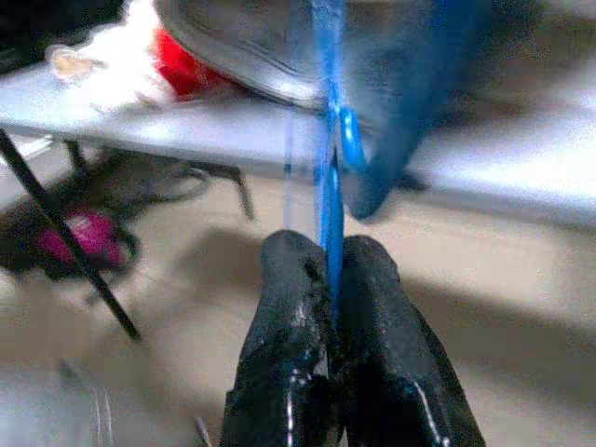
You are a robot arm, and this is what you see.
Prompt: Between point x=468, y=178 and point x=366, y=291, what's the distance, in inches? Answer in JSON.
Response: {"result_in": 7.2}

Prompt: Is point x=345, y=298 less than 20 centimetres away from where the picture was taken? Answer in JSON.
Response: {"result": true}

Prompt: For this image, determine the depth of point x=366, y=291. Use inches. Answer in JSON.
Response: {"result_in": 2.7}

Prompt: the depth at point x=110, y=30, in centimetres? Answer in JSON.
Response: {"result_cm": 62.3}

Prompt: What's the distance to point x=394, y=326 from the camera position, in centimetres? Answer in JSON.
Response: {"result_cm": 6.2}

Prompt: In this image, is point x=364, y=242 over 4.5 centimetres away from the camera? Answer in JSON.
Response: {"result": true}

